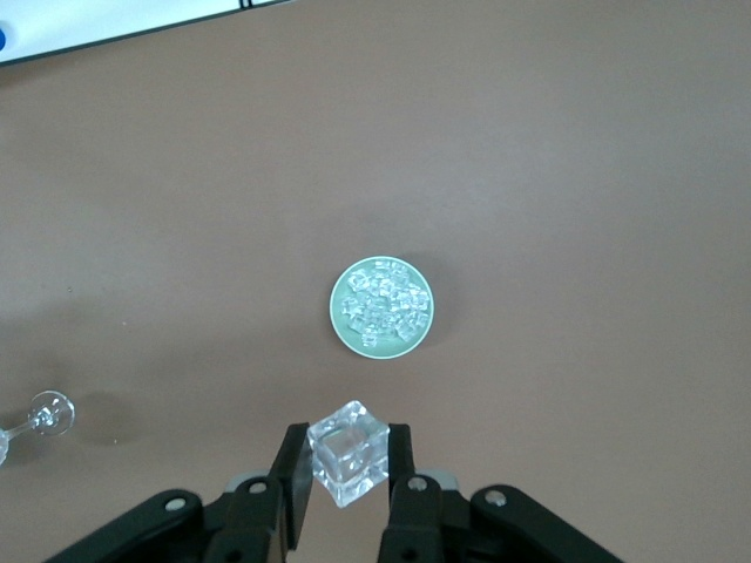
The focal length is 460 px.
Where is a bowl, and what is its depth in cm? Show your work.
Pixel: (381, 307)
Edge pixels: (330, 307), (433, 307)
Size in pixels = 433 - 330 = 103 px
True size ≈ 13.6 cm
Depth = focal length × true size / size in pixels = 460 × 13.6 / 103 = 60.7 cm
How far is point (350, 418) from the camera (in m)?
0.173
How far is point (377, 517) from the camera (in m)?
0.665
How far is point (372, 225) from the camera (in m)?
0.635
